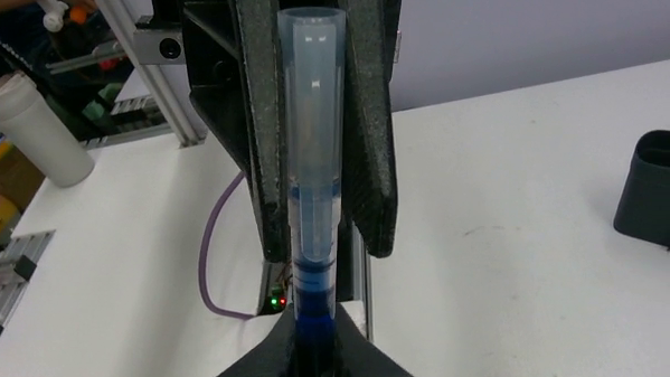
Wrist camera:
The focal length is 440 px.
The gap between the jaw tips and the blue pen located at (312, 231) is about 6.9 cm.
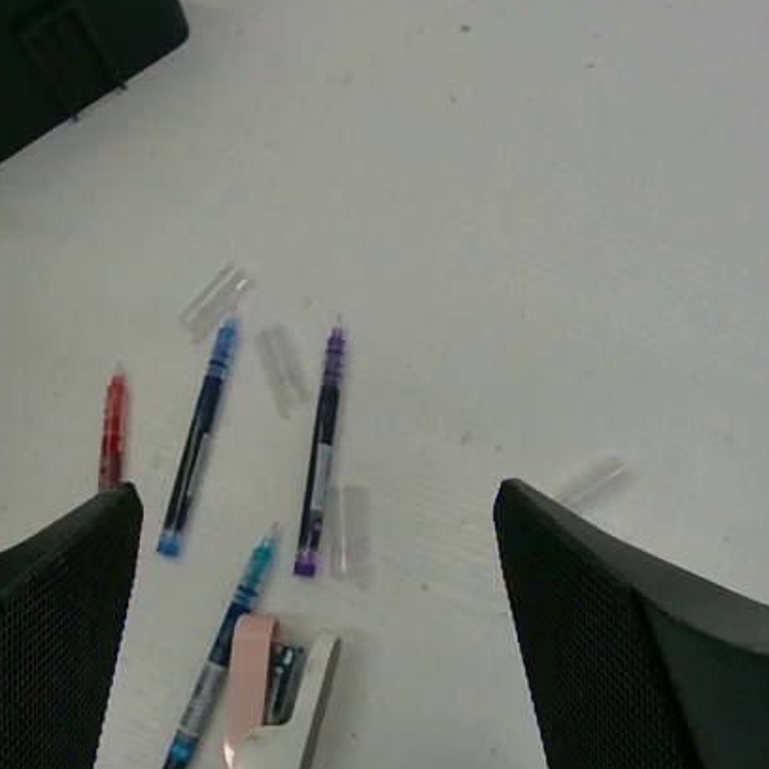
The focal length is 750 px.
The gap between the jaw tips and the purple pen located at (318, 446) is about 18.6 cm.
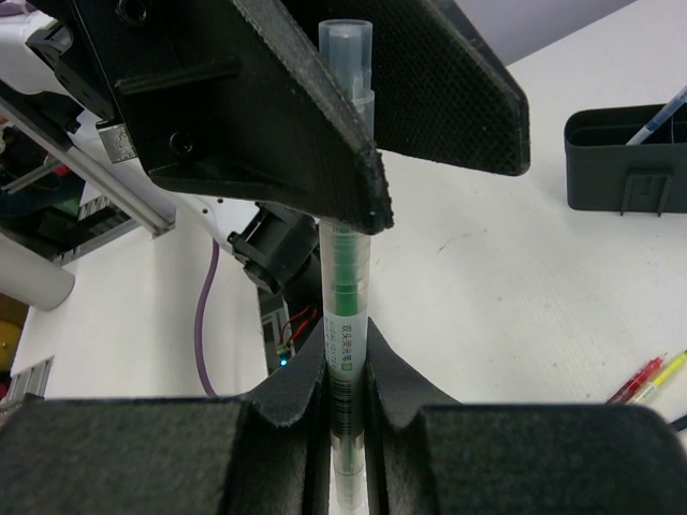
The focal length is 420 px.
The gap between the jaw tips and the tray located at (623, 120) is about 40.0 cm.
